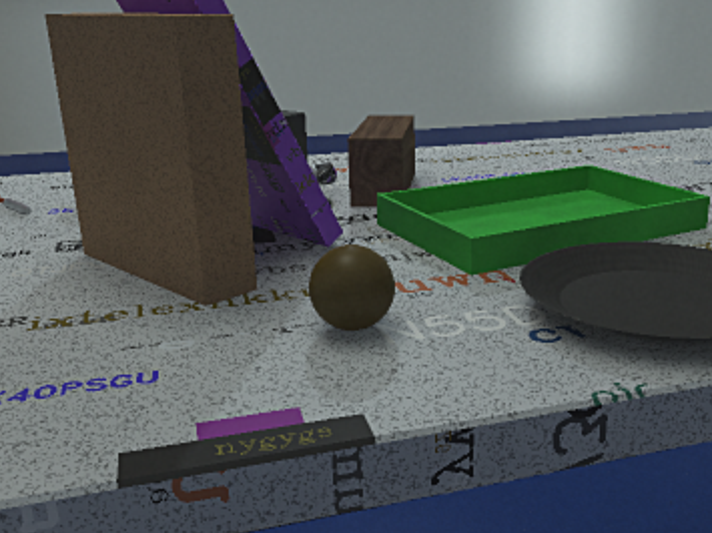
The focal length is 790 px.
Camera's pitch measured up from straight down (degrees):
71°
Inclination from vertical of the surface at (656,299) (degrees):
90°
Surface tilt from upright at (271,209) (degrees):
28°
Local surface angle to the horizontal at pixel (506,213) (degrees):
1°
